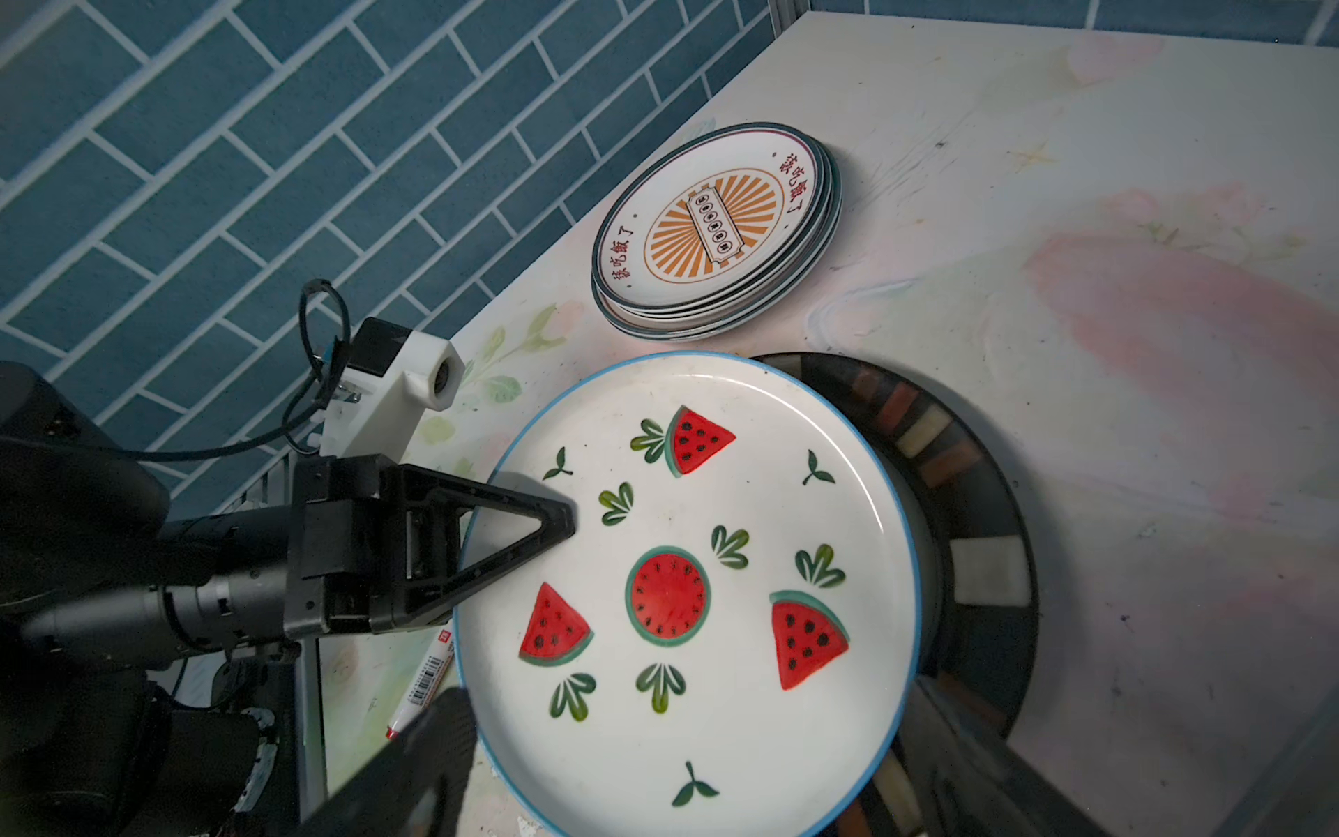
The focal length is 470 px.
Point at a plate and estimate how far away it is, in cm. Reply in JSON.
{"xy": [704, 219], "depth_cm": 36.5}
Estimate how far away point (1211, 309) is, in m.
0.225
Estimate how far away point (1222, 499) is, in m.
0.191
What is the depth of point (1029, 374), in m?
0.245
